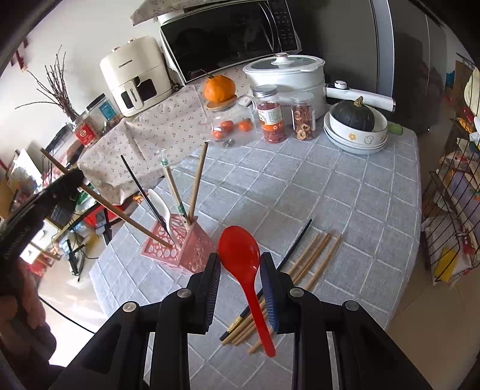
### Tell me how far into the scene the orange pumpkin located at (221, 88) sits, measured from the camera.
14.3 inches

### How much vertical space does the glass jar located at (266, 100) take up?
5.6 inches

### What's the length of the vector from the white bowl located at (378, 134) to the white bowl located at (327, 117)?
5.8 inches

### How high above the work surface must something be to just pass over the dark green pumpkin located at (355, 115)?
4.4 inches

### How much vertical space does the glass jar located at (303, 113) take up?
4.5 inches

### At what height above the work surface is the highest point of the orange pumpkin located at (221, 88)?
7.4 inches

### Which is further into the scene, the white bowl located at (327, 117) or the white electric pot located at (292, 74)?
the white bowl

